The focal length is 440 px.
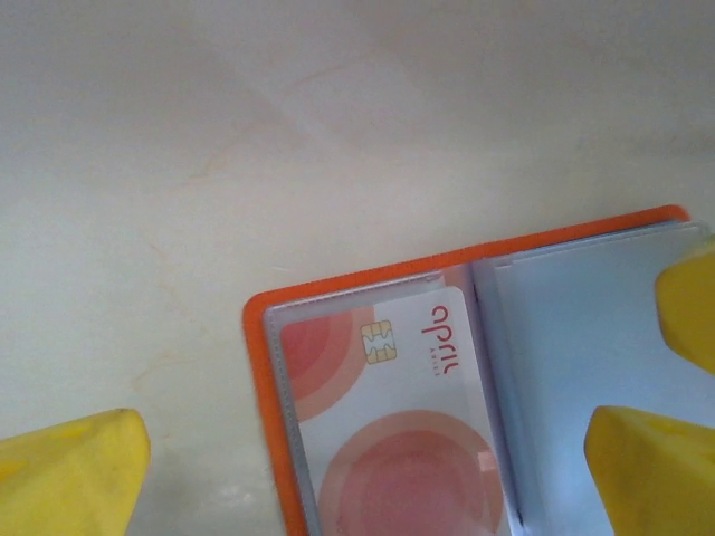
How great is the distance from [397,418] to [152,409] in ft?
0.24

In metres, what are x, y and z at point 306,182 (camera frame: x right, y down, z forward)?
(-0.016, -0.026, 0.134)

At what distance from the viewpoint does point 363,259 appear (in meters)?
0.14

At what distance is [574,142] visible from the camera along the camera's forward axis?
0.15 m

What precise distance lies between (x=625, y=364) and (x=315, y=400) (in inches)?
3.92

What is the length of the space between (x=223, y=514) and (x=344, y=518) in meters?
0.04

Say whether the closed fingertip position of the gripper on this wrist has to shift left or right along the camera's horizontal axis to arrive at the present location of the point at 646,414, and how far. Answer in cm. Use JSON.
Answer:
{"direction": "right", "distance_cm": 5.4}

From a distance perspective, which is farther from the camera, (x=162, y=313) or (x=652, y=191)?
(x=652, y=191)

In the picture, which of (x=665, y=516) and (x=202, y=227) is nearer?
(x=665, y=516)

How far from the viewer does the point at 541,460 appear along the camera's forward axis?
0.13 m

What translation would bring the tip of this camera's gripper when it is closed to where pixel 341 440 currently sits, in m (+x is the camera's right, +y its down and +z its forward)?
(-0.007, 0.018, 0.040)

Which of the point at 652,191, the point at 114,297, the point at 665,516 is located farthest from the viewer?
the point at 652,191

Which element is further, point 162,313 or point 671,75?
point 671,75

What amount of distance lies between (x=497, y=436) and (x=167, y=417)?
10.2 centimetres

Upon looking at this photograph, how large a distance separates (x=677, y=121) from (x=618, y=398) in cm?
9.8

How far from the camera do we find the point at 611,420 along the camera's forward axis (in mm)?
84

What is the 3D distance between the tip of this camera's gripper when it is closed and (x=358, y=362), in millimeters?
42

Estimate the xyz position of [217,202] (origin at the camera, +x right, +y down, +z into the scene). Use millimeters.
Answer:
(-42, -19, 130)

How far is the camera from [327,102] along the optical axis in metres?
0.14

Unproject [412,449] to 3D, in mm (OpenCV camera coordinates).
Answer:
(17, 57, 137)

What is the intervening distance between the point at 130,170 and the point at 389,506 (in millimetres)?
128

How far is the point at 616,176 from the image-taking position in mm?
148

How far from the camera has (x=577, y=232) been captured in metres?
0.15

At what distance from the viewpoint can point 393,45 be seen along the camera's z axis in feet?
0.45

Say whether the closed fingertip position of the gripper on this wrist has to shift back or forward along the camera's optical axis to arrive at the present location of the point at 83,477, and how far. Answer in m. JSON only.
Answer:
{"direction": "back", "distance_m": 0.019}

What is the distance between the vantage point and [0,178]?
12.2cm

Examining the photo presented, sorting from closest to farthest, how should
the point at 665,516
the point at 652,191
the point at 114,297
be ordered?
the point at 665,516, the point at 114,297, the point at 652,191
